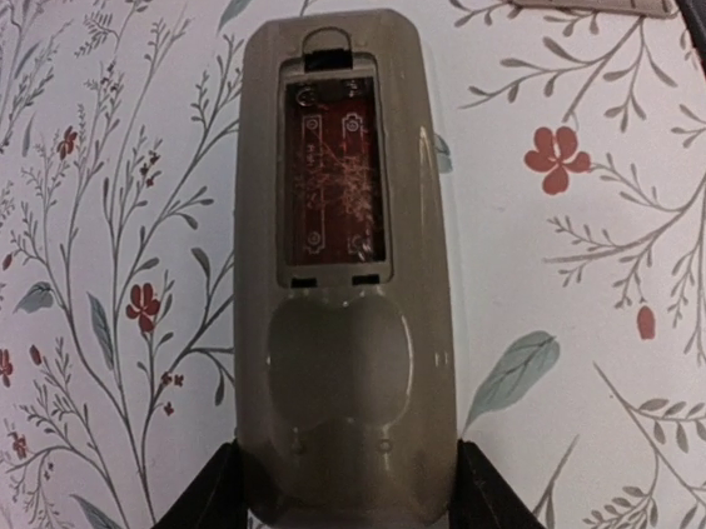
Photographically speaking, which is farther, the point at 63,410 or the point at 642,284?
the point at 63,410

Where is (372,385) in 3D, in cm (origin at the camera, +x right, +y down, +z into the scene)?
(0.4, 2.4, 8.2)

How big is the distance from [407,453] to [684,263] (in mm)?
85

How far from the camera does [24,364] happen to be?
0.140 m

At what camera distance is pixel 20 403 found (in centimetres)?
13.9

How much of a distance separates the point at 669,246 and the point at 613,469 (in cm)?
5.9

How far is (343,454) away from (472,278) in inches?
2.06

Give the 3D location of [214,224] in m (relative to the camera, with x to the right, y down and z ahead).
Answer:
(-0.042, -0.012, 0.124)

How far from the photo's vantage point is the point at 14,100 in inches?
6.73

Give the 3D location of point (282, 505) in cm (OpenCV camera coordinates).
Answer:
(-1.5, 5.1, 8.0)

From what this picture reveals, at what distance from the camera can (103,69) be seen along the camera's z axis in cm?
15.1

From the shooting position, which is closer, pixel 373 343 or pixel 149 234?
pixel 373 343

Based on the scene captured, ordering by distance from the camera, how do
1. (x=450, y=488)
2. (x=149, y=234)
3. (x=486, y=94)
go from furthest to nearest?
(x=149, y=234)
(x=486, y=94)
(x=450, y=488)

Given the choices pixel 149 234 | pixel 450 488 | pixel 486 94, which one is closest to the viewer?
pixel 450 488

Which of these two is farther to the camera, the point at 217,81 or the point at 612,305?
the point at 217,81

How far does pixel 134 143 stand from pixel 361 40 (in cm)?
9.3

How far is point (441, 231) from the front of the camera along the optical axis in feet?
0.301

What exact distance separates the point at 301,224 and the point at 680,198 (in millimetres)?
101

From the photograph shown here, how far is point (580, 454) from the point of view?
0.296 ft

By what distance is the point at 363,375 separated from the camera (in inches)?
3.25

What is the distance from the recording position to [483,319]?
0.102 metres

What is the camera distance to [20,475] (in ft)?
0.444

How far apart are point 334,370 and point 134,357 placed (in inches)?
3.16
